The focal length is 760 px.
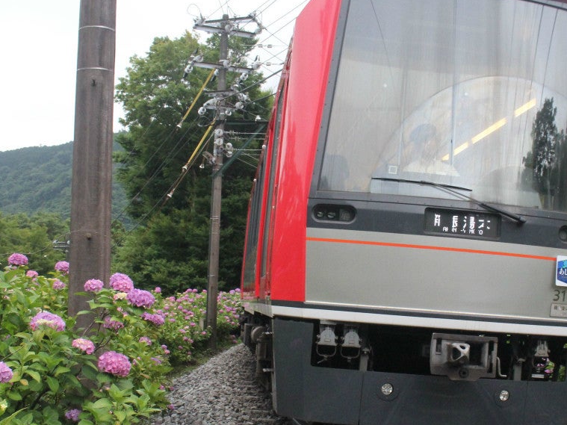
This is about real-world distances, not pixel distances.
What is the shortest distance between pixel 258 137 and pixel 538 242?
3006cm

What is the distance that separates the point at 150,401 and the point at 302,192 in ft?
6.45

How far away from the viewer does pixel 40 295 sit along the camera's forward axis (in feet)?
18.8

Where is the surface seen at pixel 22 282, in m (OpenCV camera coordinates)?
(-1.90, 0.52, 5.68)

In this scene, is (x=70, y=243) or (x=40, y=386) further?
(x=70, y=243)

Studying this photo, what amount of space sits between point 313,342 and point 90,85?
7.05 feet

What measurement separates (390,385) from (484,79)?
2.02 metres

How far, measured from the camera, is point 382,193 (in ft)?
14.8

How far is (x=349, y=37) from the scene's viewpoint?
4.78 meters

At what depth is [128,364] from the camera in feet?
14.4

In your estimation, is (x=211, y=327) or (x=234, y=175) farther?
(x=234, y=175)

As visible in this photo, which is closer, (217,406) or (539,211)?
(539,211)

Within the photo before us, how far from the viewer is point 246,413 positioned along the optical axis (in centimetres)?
716

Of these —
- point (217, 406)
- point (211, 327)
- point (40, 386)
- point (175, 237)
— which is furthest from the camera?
point (175, 237)

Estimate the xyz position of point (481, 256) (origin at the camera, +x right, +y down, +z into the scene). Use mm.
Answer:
(1196, 265, 4479)

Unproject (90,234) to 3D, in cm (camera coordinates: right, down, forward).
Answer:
(-121, 14, 488)

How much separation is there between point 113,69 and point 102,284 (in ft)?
4.67

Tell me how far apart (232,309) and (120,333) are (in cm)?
1751

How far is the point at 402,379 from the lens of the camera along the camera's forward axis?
14.7ft

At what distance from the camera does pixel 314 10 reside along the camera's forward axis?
4.94 metres

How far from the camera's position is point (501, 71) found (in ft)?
15.7

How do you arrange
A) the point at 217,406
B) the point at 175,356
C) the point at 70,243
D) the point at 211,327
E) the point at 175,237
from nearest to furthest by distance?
the point at 70,243, the point at 217,406, the point at 175,356, the point at 211,327, the point at 175,237

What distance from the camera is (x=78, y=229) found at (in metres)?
4.91
